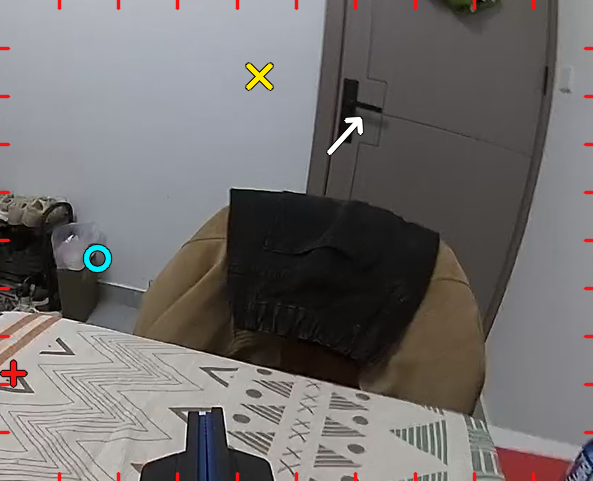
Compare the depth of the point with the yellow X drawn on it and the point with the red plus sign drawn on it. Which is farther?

The point with the yellow X drawn on it.

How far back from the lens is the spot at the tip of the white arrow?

Approx. 1.56 metres.

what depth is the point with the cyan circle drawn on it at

Approx. 1.87 metres.

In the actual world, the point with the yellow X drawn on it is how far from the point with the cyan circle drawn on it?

Approx. 1.10 metres.

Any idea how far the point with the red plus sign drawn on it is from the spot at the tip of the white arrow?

Approx. 1.42 metres.

